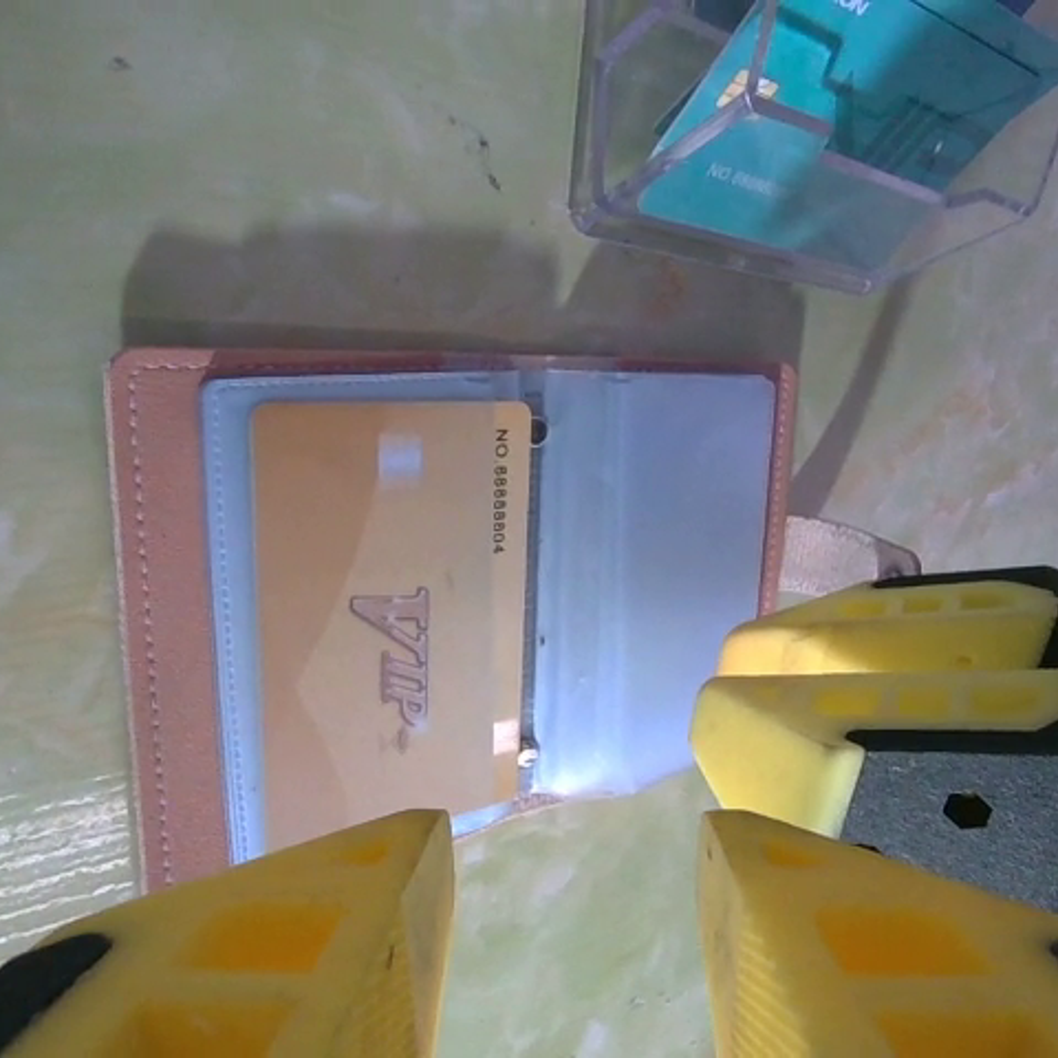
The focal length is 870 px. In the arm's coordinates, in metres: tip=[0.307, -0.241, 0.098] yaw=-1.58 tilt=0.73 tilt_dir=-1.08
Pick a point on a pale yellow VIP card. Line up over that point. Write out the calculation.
Pale yellow VIP card: pixel (391, 505)
Where the gripper would land: (319, 633)
Error right in the image ≈ 0.014 m
Error up in the image ≈ 0.022 m
Image right, in the arm's axes = (cos(yaw), sin(yaw)) = (cos(-1.58), sin(-1.58)) = (-0.009, -1.000)
Image up, in the arm's axes = (-sin(yaw), cos(yaw)) = (1.000, -0.009)
Move = error right × image right + error up × image up = 0.014 × (-0.009, -1.000) + 0.022 × (1.000, -0.009) = (0.022, -0.014) m
New position = tip + move = (0.307, -0.241) + (0.022, -0.014) = (0.329, -0.255) m
Length of the move = √(0.022² + (-0.014)²) = 0.026 m
Lined up already (within 0.02 m)? 0.026 ≥ 0.02, so no
